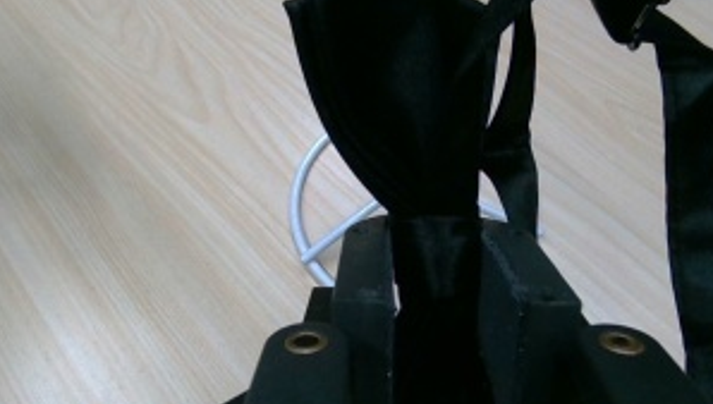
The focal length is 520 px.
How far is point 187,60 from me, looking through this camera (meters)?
0.349 m
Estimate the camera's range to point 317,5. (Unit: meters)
0.093 m
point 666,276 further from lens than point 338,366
yes
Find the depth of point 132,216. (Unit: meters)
0.295 m
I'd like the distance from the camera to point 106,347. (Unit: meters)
0.259 m
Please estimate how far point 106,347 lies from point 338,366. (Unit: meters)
0.234 m
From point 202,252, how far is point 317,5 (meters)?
0.212 m
